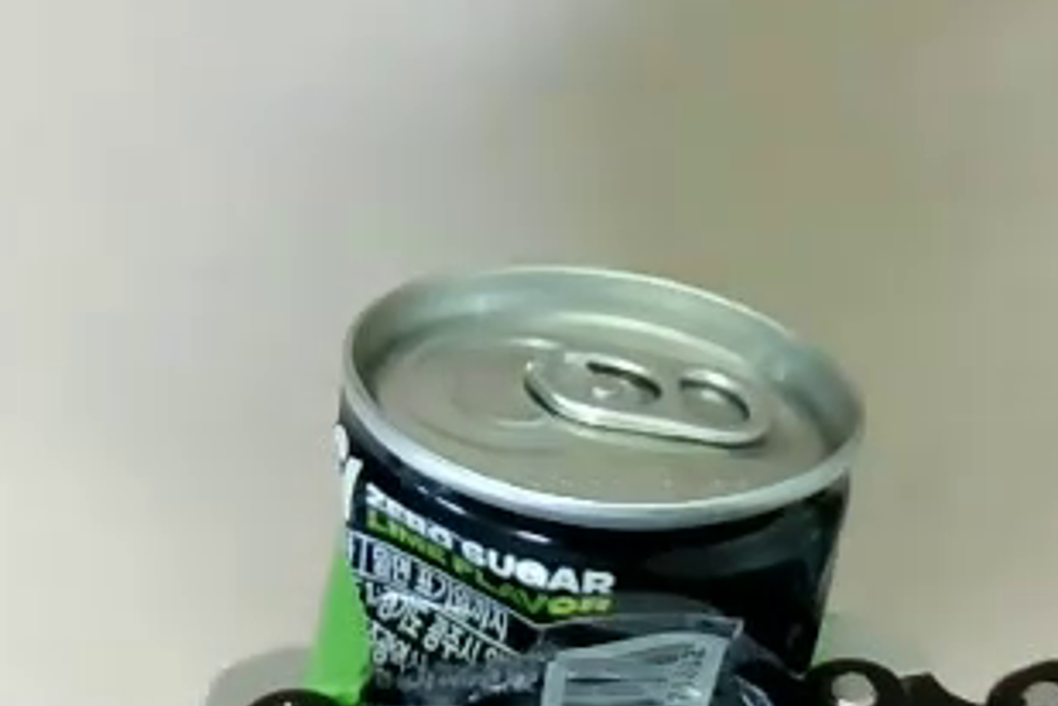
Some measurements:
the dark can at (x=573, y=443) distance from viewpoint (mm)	116
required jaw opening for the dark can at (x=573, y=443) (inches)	1.9
